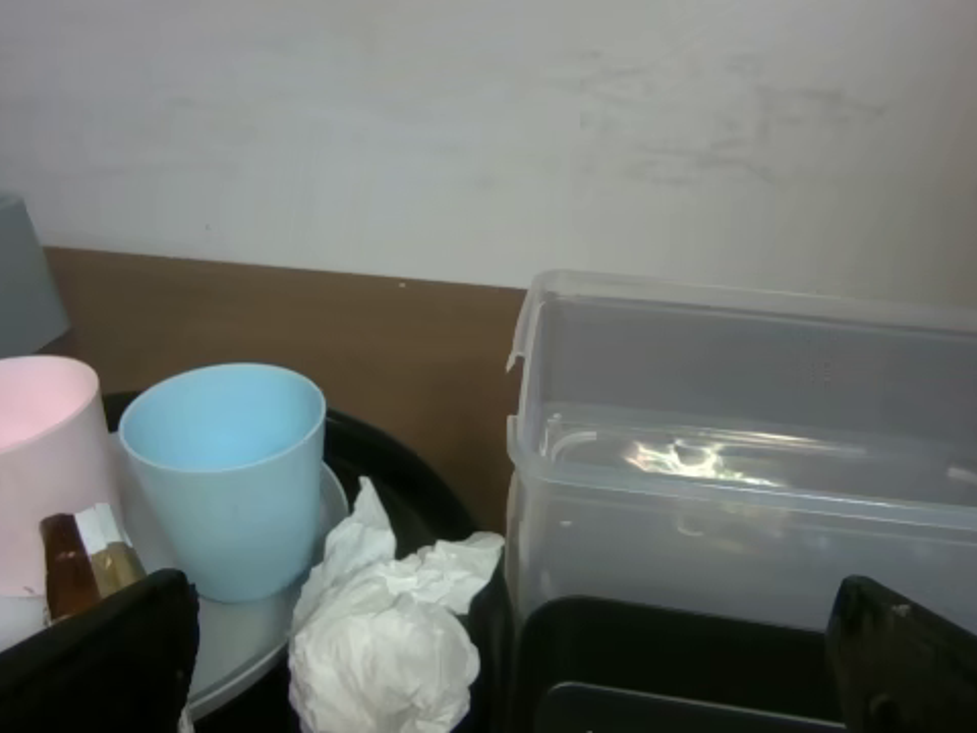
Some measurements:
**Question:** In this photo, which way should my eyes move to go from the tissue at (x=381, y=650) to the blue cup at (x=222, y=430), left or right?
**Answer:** left

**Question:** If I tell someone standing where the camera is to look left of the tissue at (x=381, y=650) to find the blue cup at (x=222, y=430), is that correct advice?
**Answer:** yes

